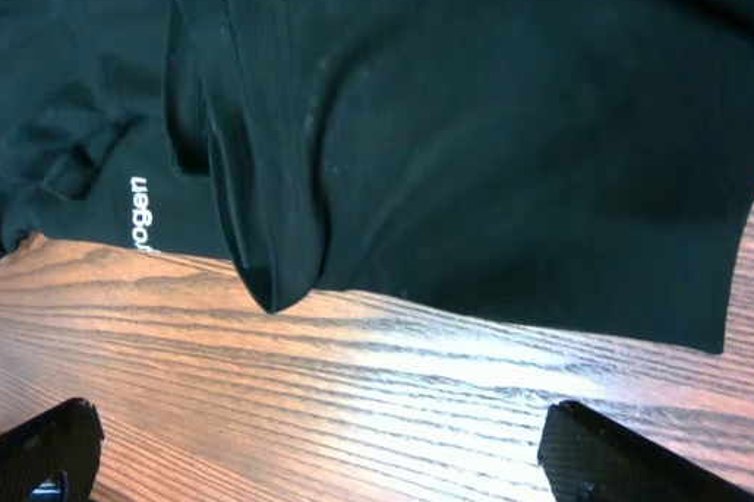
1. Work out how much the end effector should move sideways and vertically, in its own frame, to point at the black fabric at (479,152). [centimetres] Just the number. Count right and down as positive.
+5.6, -3.2
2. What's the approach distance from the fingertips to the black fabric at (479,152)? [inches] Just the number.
3.9
